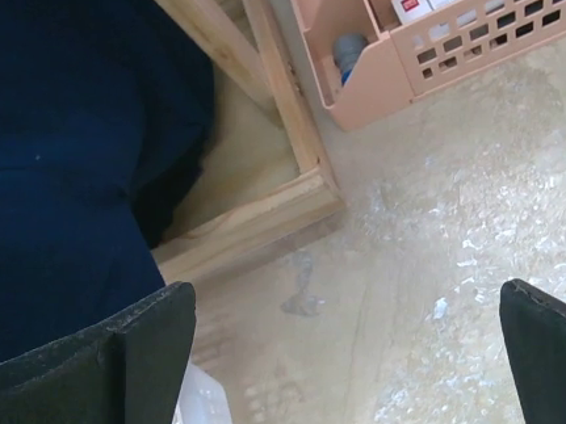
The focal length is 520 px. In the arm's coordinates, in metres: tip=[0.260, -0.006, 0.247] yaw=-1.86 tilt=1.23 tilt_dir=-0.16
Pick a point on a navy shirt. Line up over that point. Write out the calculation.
Navy shirt: pixel (40, 137)
Where the gripper would land: (463, 356)
Offset right in the picture ≈ -0.160 m
Offset up in the picture ≈ 0.088 m
Picture right, in the arm's axes = (cos(yaw), sin(yaw)) = (cos(-1.86), sin(-1.86)) = (-0.285, -0.958)
Picture up, in the arm's axes = (-sin(yaw), cos(yaw)) = (0.958, -0.285)
Move = offset right × picture right + offset up × picture up = -0.160 × (-0.285, -0.958) + 0.088 × (0.958, -0.285) = (0.130, 0.128) m
New position = tip + move = (0.260, -0.006) + (0.130, 0.128) = (0.390, 0.122) m
Length of the move = √(0.130² + 0.128²) = 0.182 m
Lined up to begin with (within 0.02 m)? 0.182 ≥ 0.02, so no
